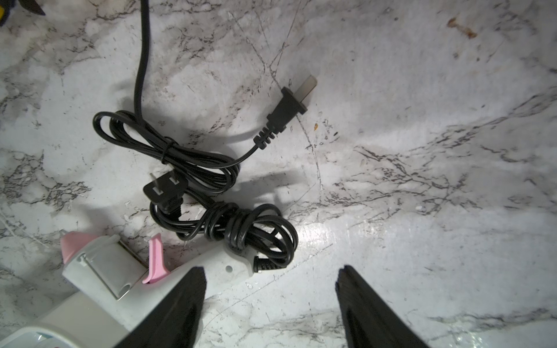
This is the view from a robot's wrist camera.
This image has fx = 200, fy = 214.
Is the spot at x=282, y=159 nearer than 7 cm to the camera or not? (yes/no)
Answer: No
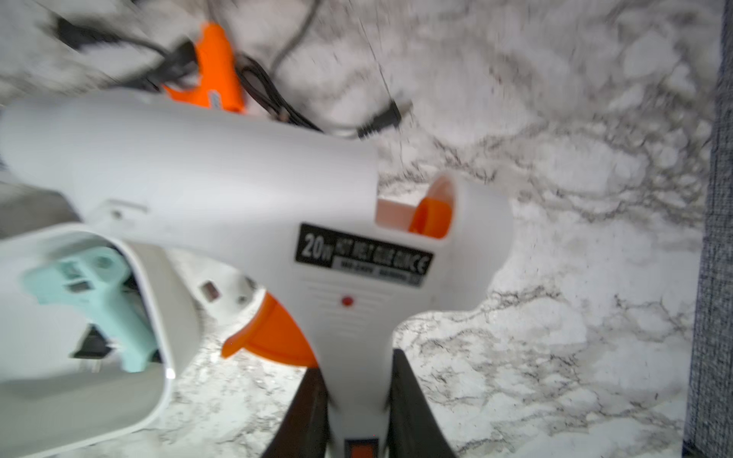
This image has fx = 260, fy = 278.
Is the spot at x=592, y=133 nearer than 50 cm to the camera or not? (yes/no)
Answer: Yes
